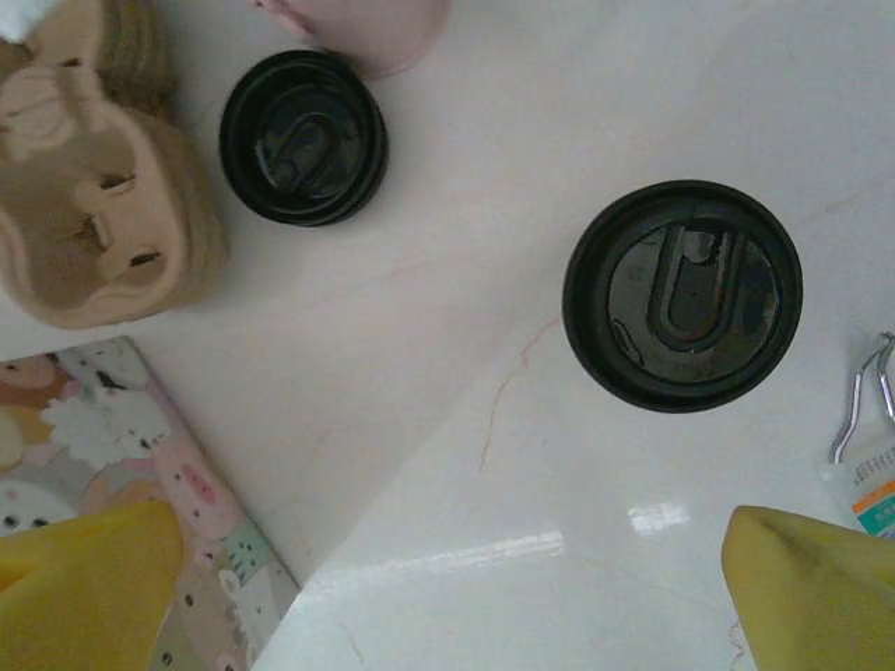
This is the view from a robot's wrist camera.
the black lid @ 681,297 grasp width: 9 cm
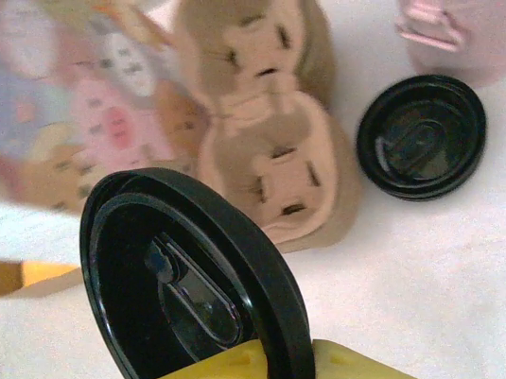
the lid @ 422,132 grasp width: 9 cm
